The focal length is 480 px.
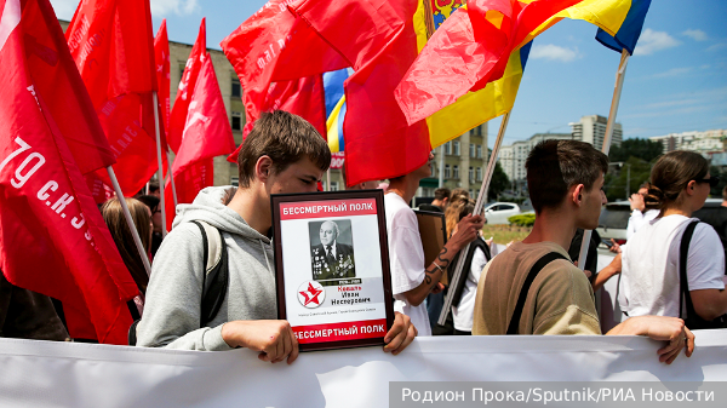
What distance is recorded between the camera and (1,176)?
1.96m

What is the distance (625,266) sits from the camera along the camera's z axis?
10.00 feet

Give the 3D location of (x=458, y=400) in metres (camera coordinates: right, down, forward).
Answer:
(0.32, 0.66, 1.62)

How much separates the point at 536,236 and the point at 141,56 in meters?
3.12

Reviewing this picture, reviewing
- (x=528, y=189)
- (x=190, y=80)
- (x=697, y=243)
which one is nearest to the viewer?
(x=528, y=189)

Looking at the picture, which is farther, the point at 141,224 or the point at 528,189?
the point at 141,224

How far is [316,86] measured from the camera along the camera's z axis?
443 centimetres

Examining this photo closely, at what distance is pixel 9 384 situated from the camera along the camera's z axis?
1.49m

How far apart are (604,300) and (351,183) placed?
266 centimetres

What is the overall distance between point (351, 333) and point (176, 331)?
0.53m

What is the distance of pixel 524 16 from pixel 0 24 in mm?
2368

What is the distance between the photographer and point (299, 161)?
5.74 ft

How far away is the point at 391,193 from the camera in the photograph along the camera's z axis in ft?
10.1

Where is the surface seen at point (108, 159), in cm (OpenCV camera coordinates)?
(-134, -24, 253)

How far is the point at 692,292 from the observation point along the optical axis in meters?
2.54

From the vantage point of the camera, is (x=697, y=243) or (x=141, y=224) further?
(x=141, y=224)

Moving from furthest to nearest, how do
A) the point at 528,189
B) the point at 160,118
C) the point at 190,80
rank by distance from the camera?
the point at 190,80 > the point at 160,118 > the point at 528,189

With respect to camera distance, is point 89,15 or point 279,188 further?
point 89,15

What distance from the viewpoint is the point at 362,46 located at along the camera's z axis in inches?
122

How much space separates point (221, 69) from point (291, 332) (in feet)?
117

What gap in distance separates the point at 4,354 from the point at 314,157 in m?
1.16

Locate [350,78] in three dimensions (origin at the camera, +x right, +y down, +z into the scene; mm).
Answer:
(-79, -782, 2994)

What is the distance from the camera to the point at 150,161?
447 centimetres
